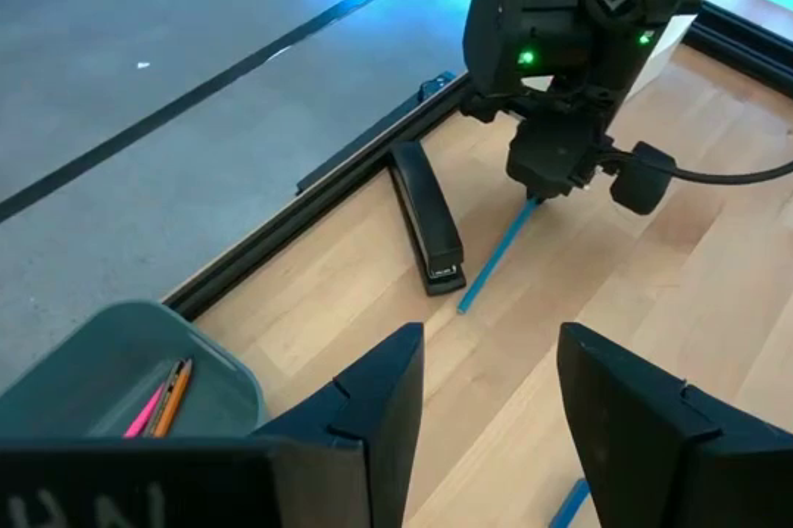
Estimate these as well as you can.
The approach-axis offset between the TCP and the blue-grey bin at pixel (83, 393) is 7.3 inches.
The approach-axis offset between the TCP and the pink pencil at pixel (141, 418) is 7.8 inches.
The approach-axis offset between the TCP and the orange pencil at pixel (177, 393) is 8.2 inches.
The lateral move that lines the hand up with the orange pencil at pixel (177, 393) is 8.6 inches left.
